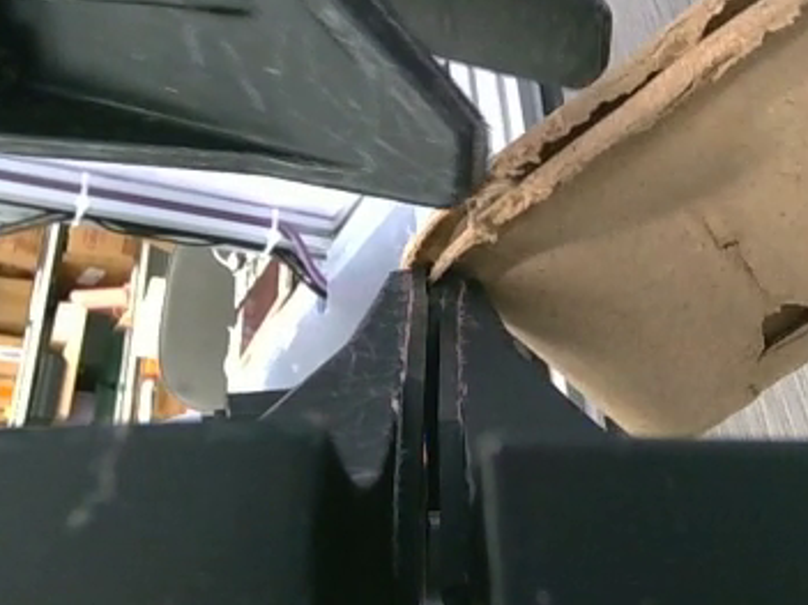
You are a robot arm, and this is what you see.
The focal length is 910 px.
the brown pulp cup carrier distance from fingertips: 5.2 centimetres
